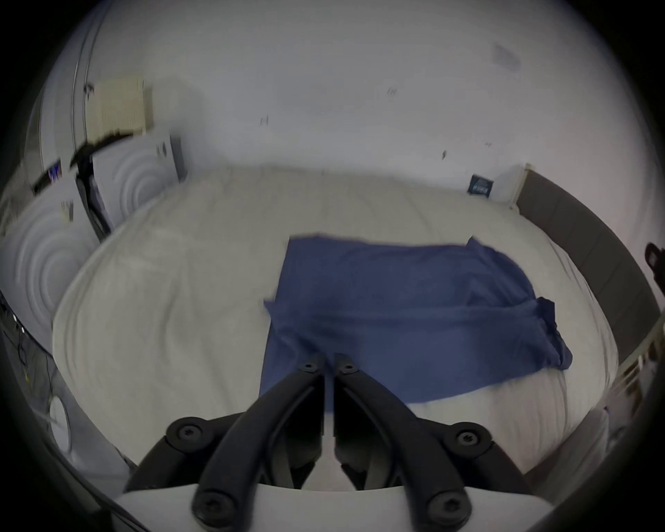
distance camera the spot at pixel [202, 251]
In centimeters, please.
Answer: That's 37.0 centimeters.
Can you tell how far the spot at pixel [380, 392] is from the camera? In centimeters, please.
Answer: It's 6.7 centimeters away.
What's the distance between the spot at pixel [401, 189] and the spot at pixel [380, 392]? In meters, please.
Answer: The distance is about 0.832 meters.
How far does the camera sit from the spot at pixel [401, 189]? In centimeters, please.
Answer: It's roughly 75.7 centimeters from the lens.
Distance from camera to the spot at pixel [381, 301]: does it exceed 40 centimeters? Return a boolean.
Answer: false
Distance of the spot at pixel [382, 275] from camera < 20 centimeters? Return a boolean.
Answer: false
